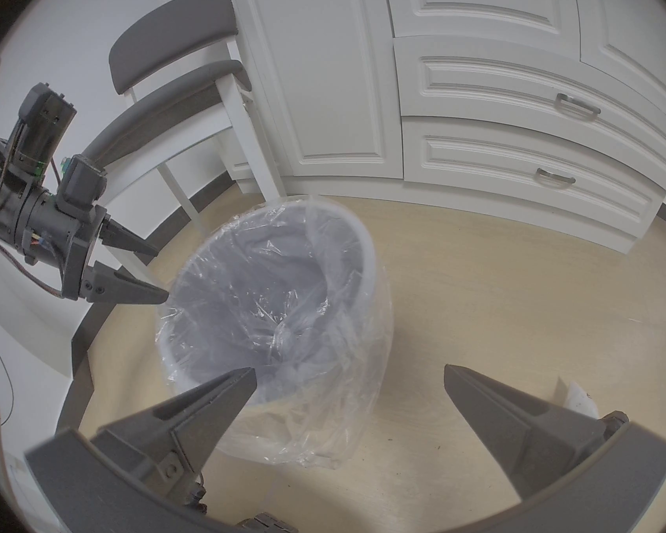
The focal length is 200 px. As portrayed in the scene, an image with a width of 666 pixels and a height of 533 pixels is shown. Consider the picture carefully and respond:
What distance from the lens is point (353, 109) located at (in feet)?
1.47

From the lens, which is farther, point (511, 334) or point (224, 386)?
point (511, 334)

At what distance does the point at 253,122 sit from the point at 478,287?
728mm

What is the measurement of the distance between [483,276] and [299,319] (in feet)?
1.27

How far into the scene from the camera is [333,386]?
117 mm

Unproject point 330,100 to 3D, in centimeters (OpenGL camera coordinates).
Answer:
(-1.3, 44.0, -45.3)

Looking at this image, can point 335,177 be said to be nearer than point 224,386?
No

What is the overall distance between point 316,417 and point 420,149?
0.57 metres

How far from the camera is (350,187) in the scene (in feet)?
2.17

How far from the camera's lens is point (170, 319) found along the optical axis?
173 millimetres

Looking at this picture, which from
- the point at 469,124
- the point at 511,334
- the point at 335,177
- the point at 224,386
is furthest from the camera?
the point at 335,177

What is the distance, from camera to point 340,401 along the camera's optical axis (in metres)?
0.12

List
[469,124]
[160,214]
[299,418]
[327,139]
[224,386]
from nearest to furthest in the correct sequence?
[224,386] < [299,418] < [469,124] < [327,139] < [160,214]

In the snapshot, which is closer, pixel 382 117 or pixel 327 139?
pixel 382 117

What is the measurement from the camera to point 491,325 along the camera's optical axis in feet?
1.01

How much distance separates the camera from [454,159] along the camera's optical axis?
42.4 cm

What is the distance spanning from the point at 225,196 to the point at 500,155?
3.881 ft

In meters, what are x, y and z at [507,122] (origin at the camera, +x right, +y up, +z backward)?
(0.364, 0.309, -0.285)

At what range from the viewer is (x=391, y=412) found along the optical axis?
0.27 m

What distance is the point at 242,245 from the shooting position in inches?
10.54

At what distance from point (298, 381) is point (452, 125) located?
0.55 metres

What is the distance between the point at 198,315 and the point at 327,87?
1.895 feet

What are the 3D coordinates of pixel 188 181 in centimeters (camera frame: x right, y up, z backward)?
(-74.3, 43.2, -87.5)
